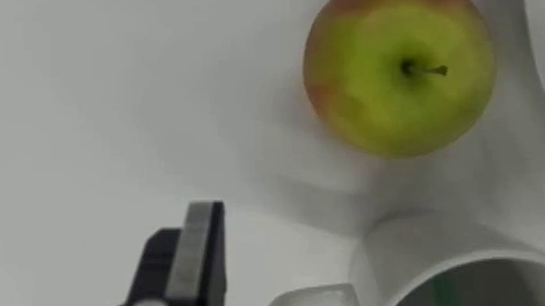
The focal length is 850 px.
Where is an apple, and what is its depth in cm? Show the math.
Location: (398, 53)
Opposite edges: (312, 106), (482, 21)
Apparent span = √((482 − 312)² + (106 − 21)²) = 190 px
True span ≈ 6.3 cm
Depth = focal length × true span / apparent span = 850 × 6.3 / 190 = 28.2 cm
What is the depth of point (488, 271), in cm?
31.7
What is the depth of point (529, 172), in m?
0.35
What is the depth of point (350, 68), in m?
0.28
